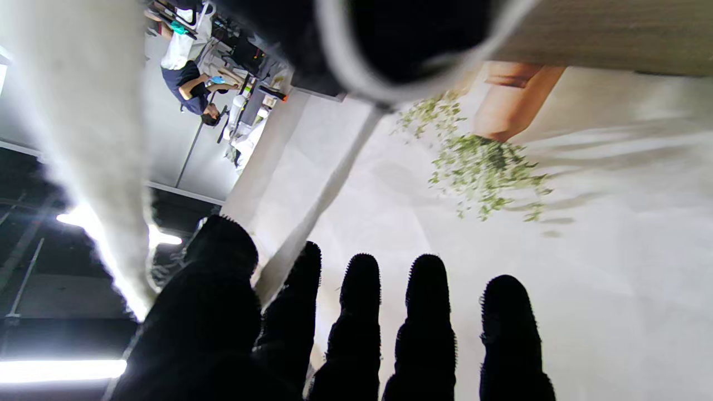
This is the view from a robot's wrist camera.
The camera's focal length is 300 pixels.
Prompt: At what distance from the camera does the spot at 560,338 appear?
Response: 28.5 cm

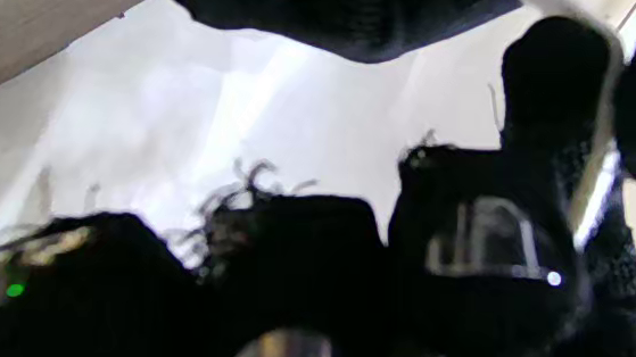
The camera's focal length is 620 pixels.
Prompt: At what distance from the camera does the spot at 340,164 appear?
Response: 49.6 cm

